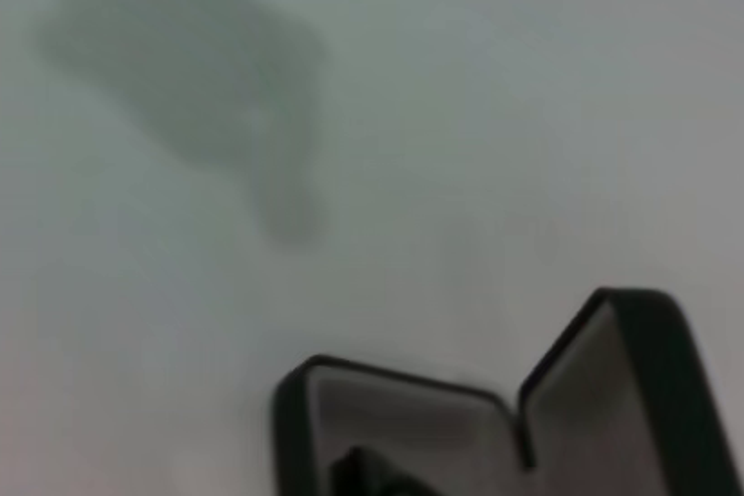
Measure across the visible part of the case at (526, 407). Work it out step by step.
Physical size ~ 9.1 cm
Endpoints: (274, 407), (714, 407)
Size in pixels = 714 - 274 = 440 px
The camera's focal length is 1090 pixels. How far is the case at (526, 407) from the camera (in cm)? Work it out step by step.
Distance from the camera = focal length * physical size / size in pixels = 1090 * 9.1 / 440 = 22.5 cm
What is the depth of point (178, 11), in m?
0.30
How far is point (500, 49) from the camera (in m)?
0.38
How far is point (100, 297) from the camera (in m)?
0.24
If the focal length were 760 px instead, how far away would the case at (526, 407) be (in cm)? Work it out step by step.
Distance from the camera = focal length * physical size / size in pixels = 760 * 9.1 / 440 = 15.7 cm
